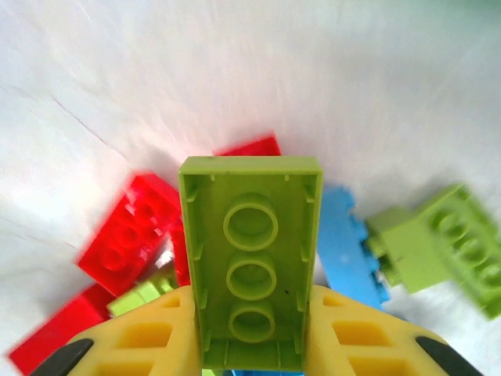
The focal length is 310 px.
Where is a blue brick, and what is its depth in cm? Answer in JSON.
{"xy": [350, 266], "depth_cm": 14.0}
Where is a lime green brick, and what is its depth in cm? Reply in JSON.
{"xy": [251, 207], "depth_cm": 7.4}
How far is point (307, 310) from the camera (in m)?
0.08
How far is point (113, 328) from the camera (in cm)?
6.7
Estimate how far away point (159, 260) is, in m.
0.18
